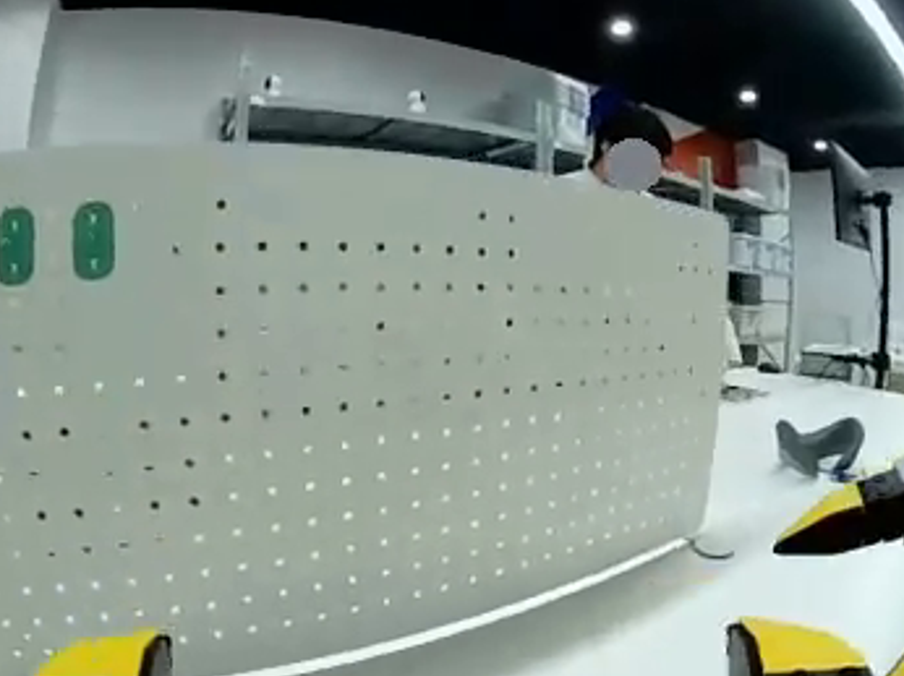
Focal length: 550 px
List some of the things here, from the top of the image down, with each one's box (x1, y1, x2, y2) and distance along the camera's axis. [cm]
metal shelving unit: [219, 63, 585, 172]; 199.8 cm
black computer monitor: [828, 144, 875, 251]; 154.5 cm
metal shelving unit: [653, 172, 794, 368]; 417.9 cm
green plastic holder: [73, 201, 115, 282]; 26.2 cm
dark gray plastic object: [776, 418, 865, 478]; 77.2 cm

